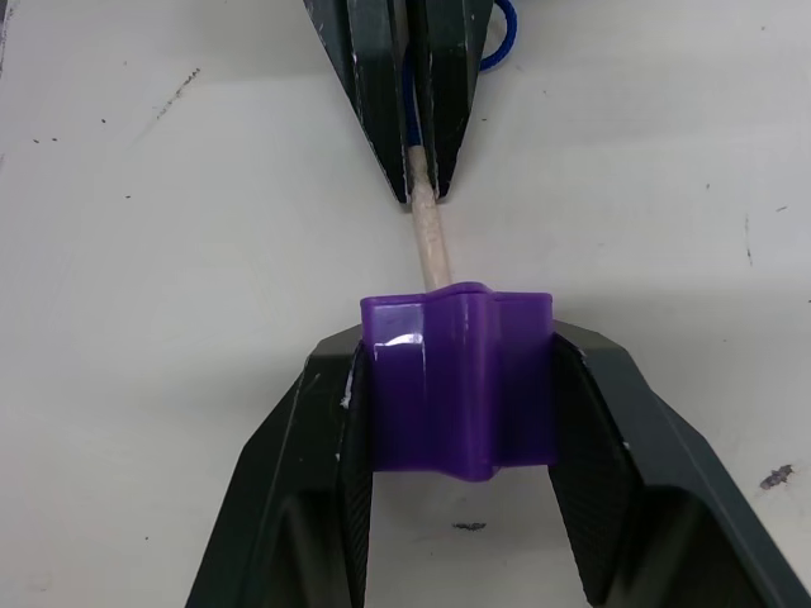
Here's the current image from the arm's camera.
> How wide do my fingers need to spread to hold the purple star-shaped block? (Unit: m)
Approximately 0.029 m.
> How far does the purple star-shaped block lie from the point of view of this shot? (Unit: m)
Approximately 0.075 m.
